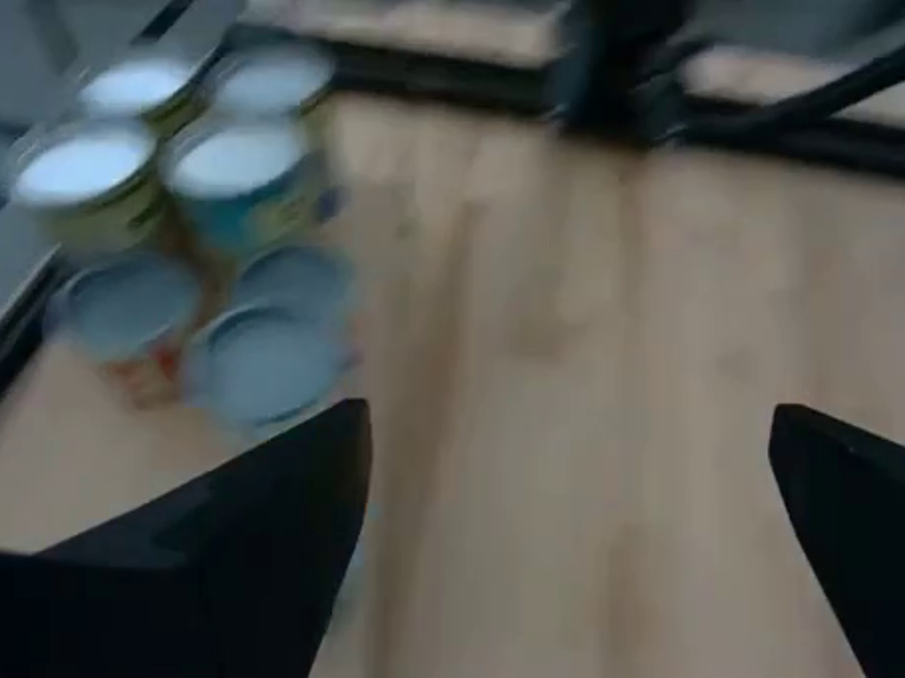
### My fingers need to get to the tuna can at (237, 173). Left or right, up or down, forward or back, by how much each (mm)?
152 left, 19 up, 222 forward

